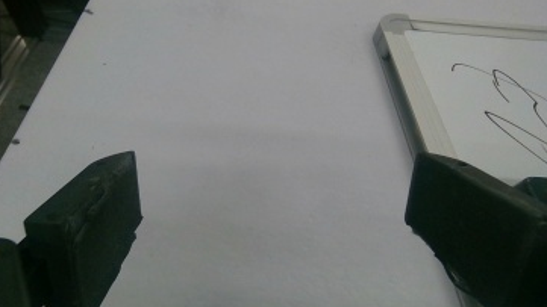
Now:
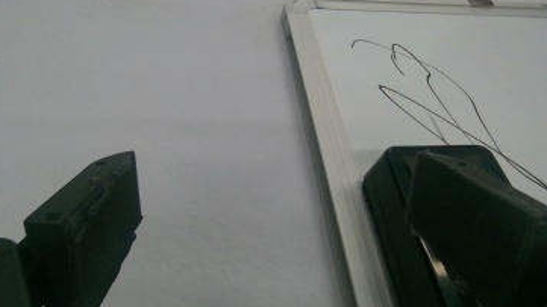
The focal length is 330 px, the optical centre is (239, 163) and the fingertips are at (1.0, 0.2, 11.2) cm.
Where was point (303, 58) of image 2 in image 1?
[405, 77]
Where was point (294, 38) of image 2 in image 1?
[394, 57]
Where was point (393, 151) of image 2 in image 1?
[532, 182]
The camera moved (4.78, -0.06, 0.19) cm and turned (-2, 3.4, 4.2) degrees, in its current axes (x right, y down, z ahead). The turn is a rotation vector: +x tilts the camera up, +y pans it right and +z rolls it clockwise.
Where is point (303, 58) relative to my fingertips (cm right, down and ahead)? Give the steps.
Match in image 1: (405, 77)
Lens distortion: small
Without the rotation = (405, 77) rotated by (2, -3.4, -4.2) degrees = (376, 56)
Shift in x = 376 − 303 = 73 px
Pixels from centre = 376 − 239 = 137 px
Depth = (focal length × move right − pixels from centre × move ahead) ÷ shift = (330 × 4.78 − 137 × 0.19) ÷ 73 = (1577.4 − 26.03) ÷ 73 = 1551.37 ÷ 73 = 21.3 cm
Right of the camera = (x − centre x) × depth ÷ focal length = (303 − 239) × 21.3 ÷ 330 = 4.1 cm
Down from the camera = (y − centre y) × depth ÷ focal length = (58 − 163) × 21.3 ÷ 330 = -6.8 cm
Offset = (right, down, depth) − fingertips = (4.1, -6.8, 21.3) − (1.0, 0.2, 11.2) = (3.1, -7.0, 10.1) cm
If I closed now, would that point be between the fingertips? no
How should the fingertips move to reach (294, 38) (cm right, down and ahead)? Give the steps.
Match in image 1: (394, 57)
Lens distortion: small
Without the rotation = (394, 57) rotated by (2, -3.4, -4.2) degrees = (364, 37)
Shift in x = 364 − 294 = 70 px
Pixels from centre = 364 − 239 = 125 px
Depth = (focal length × move right − pixels from centre × move ahead) ÷ shift = (330 × 4.78 − 125 × 0.19) ÷ 70 = (1577.4 − 23.75) ÷ 70 = 1553.65 ÷ 70 = 22.2 cm
Right of the camera = (x − centre x) × depth ÷ focal length = (294 − 239) × 22.2 ÷ 330 = 3.7 cm
Down from the camera = (y − centre y) × depth ÷ focal length = (38 − 163) × 22.2 ÷ 330 = -8.4 cm
Offset = (right, down, depth) − fingertips = (3.7, -8.4, 22.2) − (1.0, 0.2, 11.2) = (2.7, -8.6, 11.0) cm
If I closed now, would that point be between the fingertips? no
